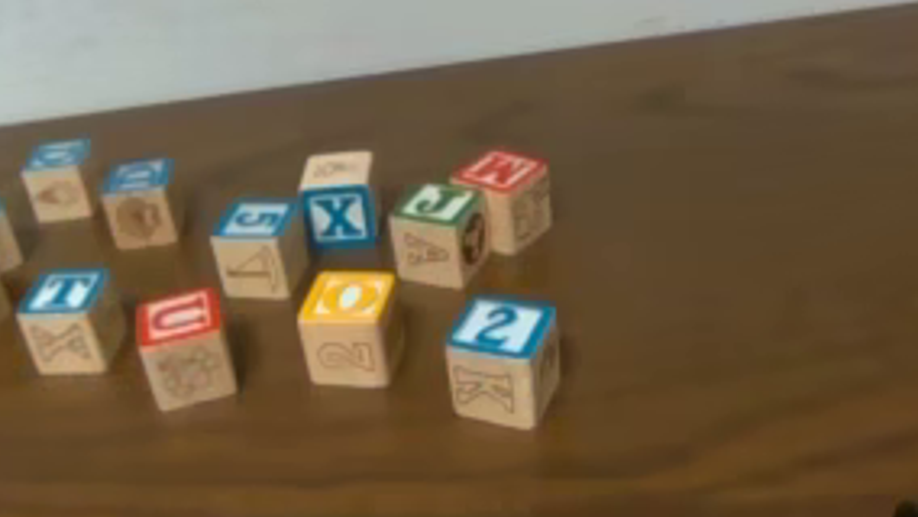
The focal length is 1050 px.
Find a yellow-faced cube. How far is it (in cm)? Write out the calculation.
Position in the image: (347, 324)
Edges: (350, 273), (350, 386)
Size in pixels = 386 - 273 = 113 px
Physical size ~ 4.1 cm
Depth = focal length * physical size / size in pixels = 1050 * 4.1 / 113 = 38.1 cm
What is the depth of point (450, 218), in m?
0.41
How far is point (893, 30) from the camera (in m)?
0.55
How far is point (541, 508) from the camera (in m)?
0.32
